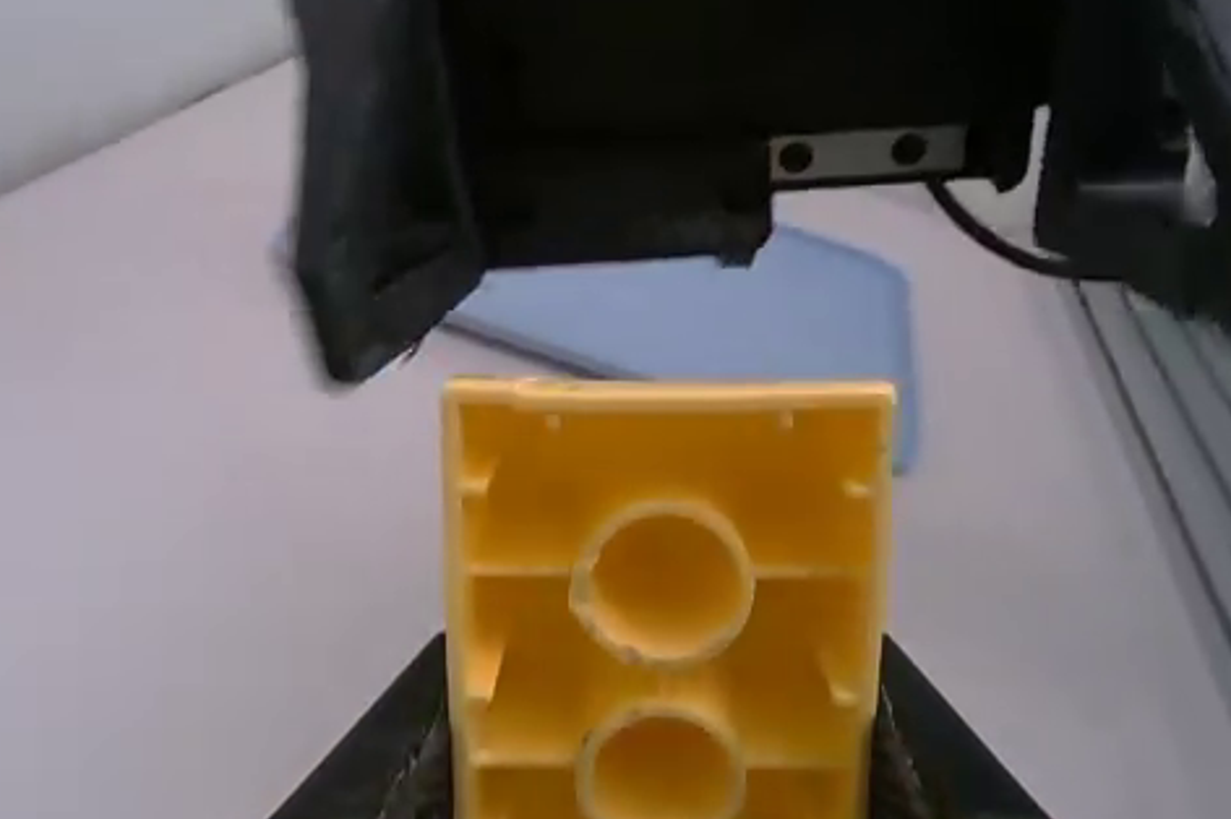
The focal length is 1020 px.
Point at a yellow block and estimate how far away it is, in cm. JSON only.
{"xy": [668, 546], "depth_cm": 8.1}
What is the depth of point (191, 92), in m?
0.742
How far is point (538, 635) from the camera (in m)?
0.081
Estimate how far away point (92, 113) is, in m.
0.643
